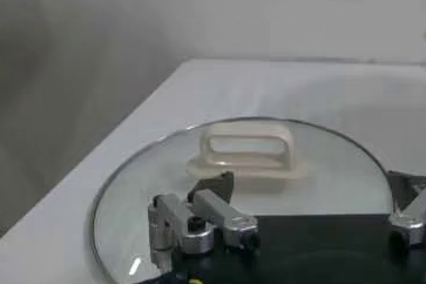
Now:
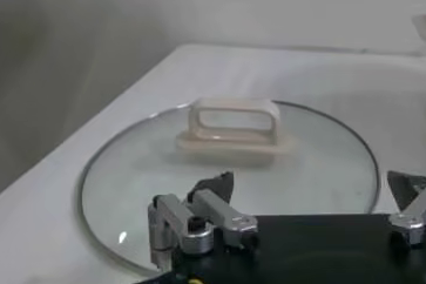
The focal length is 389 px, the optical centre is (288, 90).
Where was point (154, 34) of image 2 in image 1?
[159, 49]
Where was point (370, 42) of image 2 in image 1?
[377, 52]
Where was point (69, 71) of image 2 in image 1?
[75, 87]
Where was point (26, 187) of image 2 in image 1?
[37, 220]
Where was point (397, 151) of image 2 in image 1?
[411, 170]
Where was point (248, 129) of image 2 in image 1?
[260, 154]
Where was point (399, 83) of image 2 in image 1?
[409, 95]
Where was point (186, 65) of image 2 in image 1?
[192, 81]
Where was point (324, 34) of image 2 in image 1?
[330, 45]
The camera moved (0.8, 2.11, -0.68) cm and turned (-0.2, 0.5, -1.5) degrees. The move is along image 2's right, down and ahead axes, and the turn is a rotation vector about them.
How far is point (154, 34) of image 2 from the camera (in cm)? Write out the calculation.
Match in image 1: (159, 49)
Lens distortion: small
Corrected for the turn = (159, 49) rotated by (0.2, -0.5, 1.5) degrees = (156, 44)
Shift in y = 44 - 34 = 10 px
Pixels from centre = 44 - 90 = -46 px
Depth = (focal length × move down - pixels from centre × move ahead) / shift = (389 × 2.11 - (-46) × (-0.68)) / 10 = (820.79 - 31.28) / 10 = 789.51 / 10 = 79.0 cm
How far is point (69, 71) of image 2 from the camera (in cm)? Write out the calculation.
Match in image 1: (75, 87)
Lens distortion: small
Corrected for the turn = (75, 87) rotated by (0.2, -0.5, 1.5) degrees = (71, 80)
Shift in y = 80 - 71 = 9 px, too small to triangulate
Depth by eye ≈ 85.4 cm
